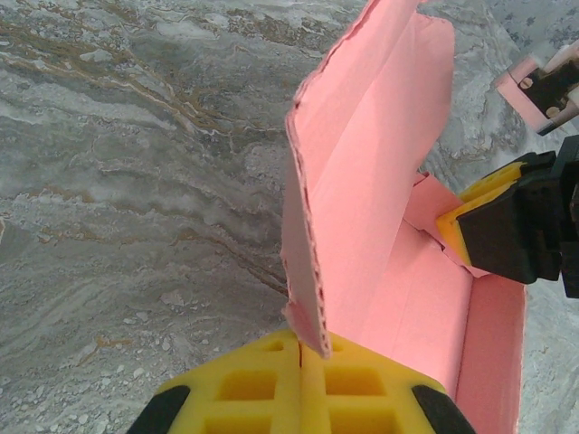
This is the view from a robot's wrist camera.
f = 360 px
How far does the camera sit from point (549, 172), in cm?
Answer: Approximately 19.3cm.
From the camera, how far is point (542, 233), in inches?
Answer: Approximately 7.7in.
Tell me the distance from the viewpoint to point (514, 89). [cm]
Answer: Approximately 18.1cm.
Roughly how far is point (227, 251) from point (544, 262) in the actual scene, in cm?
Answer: Approximately 18.2cm.
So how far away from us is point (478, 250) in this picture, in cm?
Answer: Approximately 21.9cm.
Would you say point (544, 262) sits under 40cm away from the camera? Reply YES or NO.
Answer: YES.
